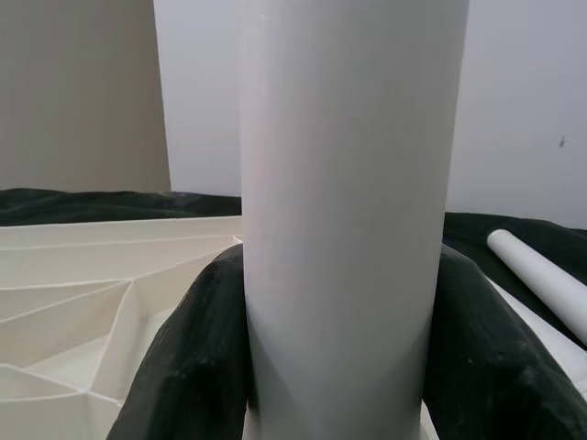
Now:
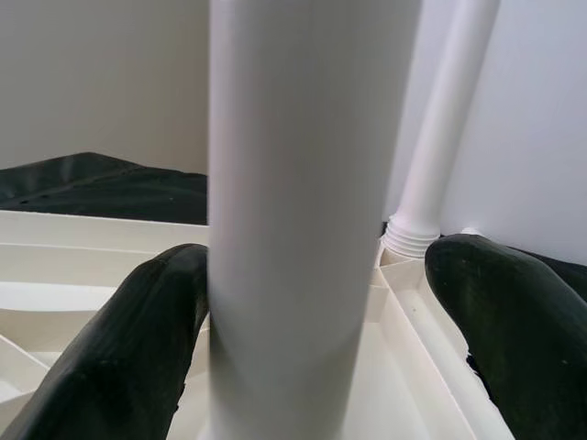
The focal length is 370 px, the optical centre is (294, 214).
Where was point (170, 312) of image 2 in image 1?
on the gripper
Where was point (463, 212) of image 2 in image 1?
hidden
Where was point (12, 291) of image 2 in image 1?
out of view
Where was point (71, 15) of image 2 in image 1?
out of view
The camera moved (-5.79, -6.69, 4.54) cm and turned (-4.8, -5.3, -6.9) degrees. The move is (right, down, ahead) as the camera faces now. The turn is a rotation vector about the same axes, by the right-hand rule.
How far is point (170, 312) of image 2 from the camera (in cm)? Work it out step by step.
Match in image 1: it moves with the camera, so can't triangulate
Estimated depth ≈ 6.8 cm
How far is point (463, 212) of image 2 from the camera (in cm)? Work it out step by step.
Match in image 1: hidden, so can't triangulate
Estimated depth ≈ 41.0 cm
